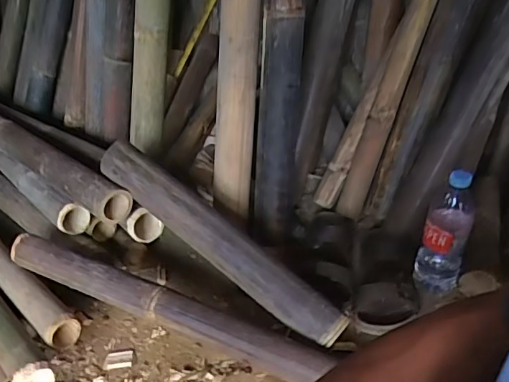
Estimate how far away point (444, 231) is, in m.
0.816
